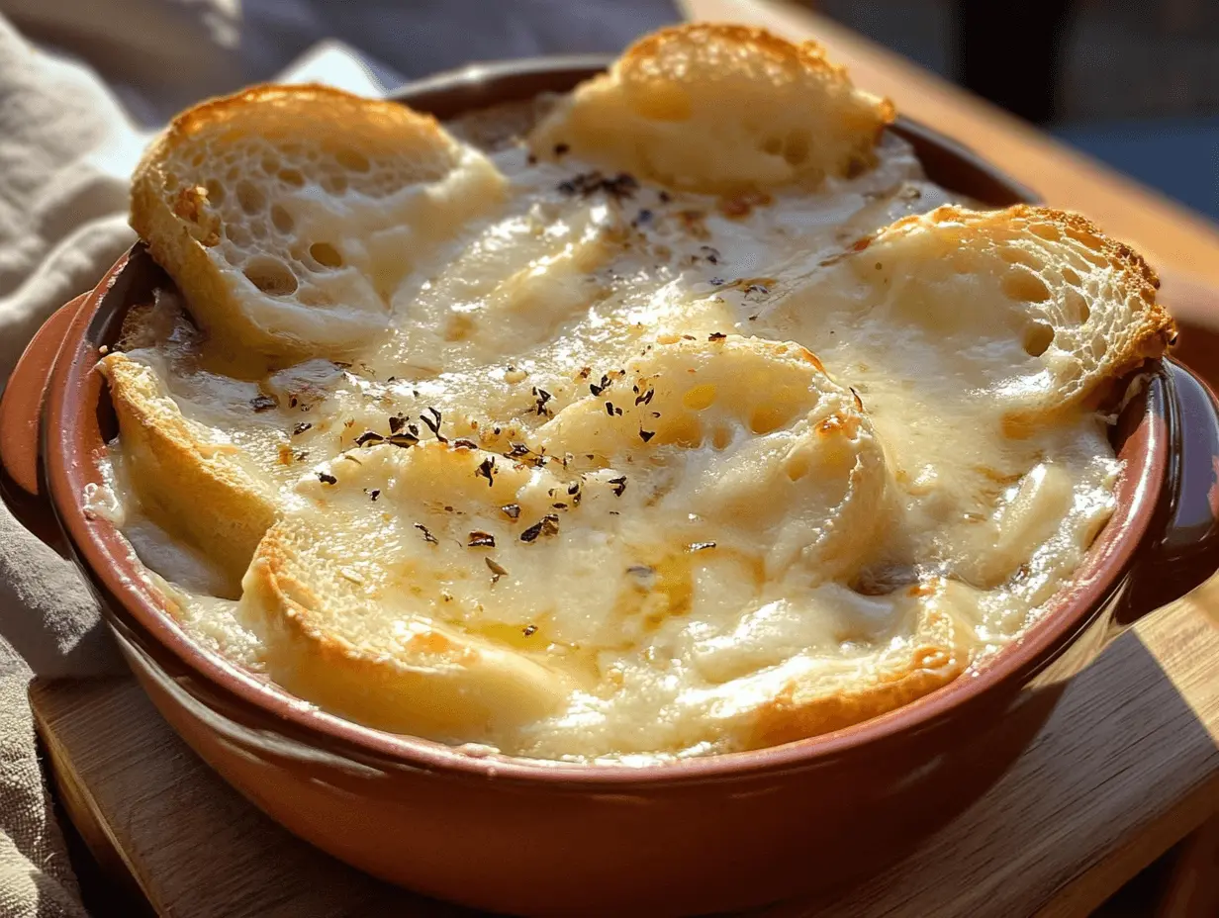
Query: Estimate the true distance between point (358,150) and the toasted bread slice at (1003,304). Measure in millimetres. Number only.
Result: 115
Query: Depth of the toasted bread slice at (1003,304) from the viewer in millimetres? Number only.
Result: 331
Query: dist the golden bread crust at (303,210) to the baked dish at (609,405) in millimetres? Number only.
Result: 72
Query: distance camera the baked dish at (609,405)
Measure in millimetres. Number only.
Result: 315
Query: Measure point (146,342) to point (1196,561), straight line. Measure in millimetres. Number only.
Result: 167
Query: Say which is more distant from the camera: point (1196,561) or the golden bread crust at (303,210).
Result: golden bread crust at (303,210)
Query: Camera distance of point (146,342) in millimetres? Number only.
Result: 331
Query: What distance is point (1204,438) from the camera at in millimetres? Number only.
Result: 310
